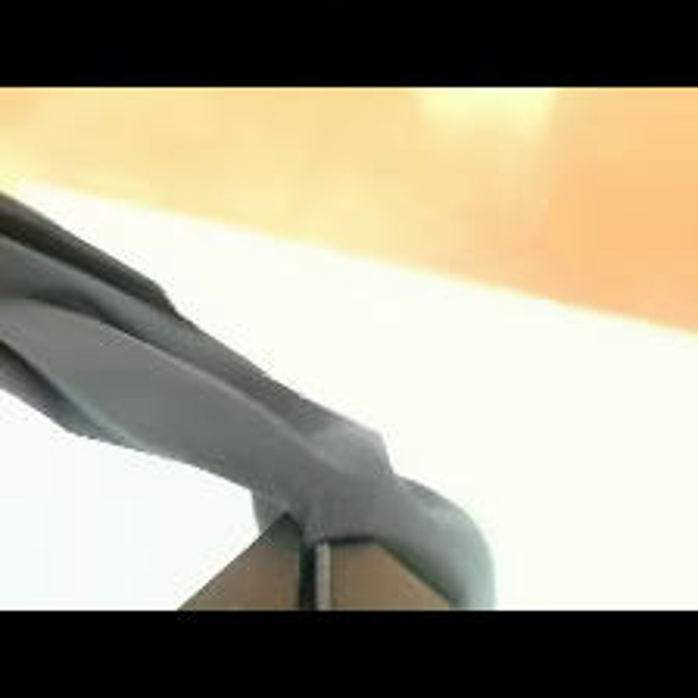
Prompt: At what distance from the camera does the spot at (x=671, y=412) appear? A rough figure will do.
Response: 58 centimetres

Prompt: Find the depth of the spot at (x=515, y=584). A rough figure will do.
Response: 56 centimetres

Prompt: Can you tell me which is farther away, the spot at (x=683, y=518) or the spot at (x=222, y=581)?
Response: The spot at (x=683, y=518)

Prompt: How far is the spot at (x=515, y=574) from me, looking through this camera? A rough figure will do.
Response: 57 centimetres

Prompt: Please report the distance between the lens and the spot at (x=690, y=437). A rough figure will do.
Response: 57 centimetres

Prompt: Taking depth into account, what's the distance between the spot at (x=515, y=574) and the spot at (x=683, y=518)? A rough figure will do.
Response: 13 centimetres

